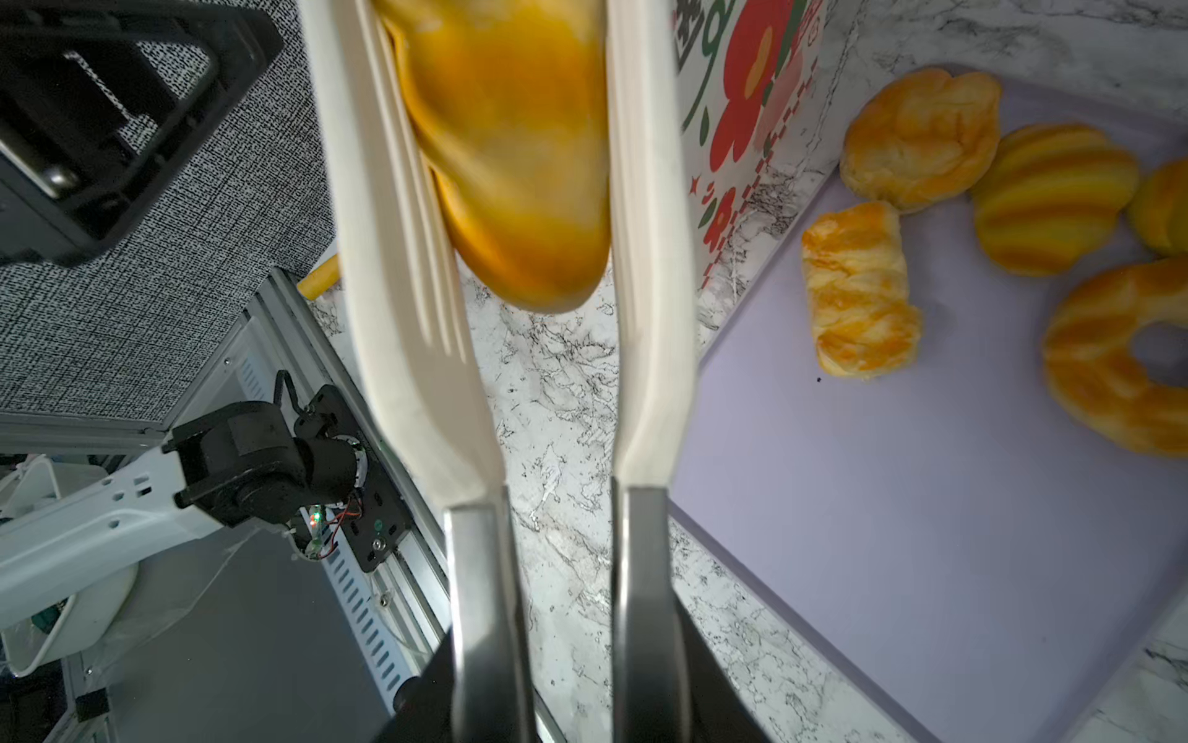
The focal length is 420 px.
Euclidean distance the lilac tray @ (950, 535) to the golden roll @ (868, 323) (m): 0.135
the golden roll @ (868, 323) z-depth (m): 0.268
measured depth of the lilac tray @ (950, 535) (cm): 26.3
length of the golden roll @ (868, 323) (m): 0.108
